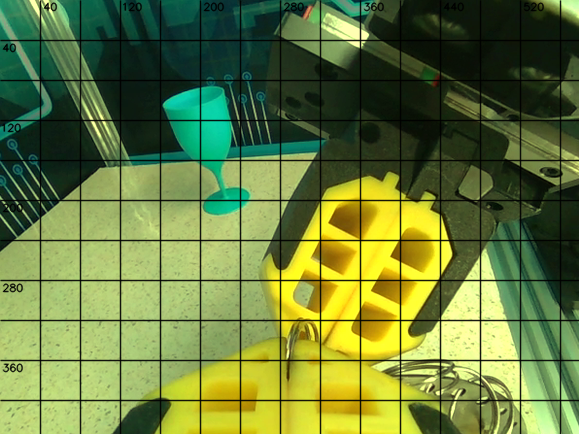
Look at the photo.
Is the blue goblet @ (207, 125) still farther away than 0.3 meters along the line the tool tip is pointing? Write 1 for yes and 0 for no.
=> 1
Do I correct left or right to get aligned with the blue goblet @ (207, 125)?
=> Left
